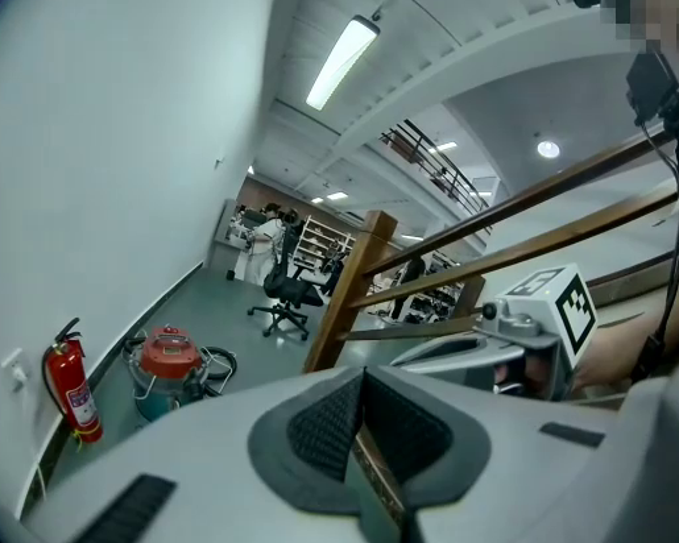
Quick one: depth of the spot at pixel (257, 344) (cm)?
Around 152.3 cm.
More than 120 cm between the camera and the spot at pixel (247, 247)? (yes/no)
Yes
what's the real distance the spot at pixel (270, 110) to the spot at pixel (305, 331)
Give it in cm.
Looks like 291.3 cm.
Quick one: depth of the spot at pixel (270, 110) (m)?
The depth is 2.283 m.
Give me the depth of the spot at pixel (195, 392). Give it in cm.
It's 54.4 cm away.
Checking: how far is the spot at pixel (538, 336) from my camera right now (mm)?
About 102 mm.
